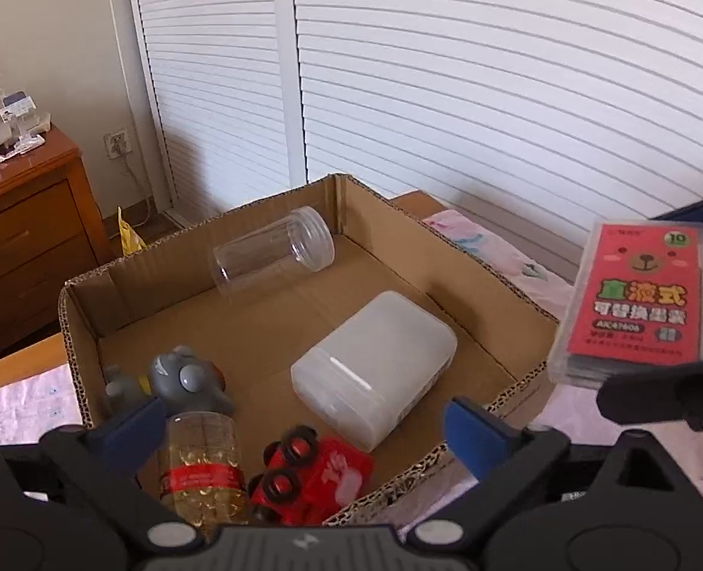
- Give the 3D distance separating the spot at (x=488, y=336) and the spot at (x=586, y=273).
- 15.2 cm.
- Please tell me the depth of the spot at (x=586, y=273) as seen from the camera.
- 15.5 cm.
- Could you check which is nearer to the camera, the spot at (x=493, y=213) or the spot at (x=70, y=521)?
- The spot at (x=70, y=521).
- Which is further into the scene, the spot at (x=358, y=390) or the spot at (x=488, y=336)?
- The spot at (x=488, y=336).
